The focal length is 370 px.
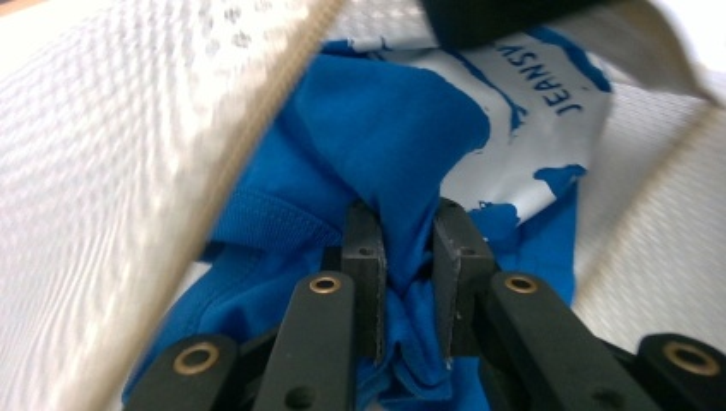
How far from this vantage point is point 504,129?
0.15m

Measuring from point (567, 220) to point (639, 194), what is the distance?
3.5 cm

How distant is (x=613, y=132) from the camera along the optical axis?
0.512 ft

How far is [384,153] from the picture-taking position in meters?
0.10

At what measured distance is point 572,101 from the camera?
0.15 m

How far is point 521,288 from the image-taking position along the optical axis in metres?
0.07

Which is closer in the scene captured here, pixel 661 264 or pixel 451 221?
pixel 451 221

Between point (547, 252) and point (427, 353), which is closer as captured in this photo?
point (427, 353)

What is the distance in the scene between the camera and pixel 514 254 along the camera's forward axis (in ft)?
0.39

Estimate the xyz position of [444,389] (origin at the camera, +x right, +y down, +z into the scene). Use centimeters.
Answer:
(1.9, 4.3, 8.7)

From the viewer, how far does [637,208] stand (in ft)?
0.45

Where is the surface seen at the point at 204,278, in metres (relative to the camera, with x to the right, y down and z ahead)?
(-0.048, 0.022, 0.111)

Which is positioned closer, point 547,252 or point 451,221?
point 451,221

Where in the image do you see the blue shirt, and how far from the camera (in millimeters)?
[386,129], 95 millimeters

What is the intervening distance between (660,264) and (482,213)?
0.06 metres

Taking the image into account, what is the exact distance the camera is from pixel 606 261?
4.75 inches

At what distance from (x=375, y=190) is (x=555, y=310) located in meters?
0.05

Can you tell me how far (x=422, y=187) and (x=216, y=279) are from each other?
0.07m
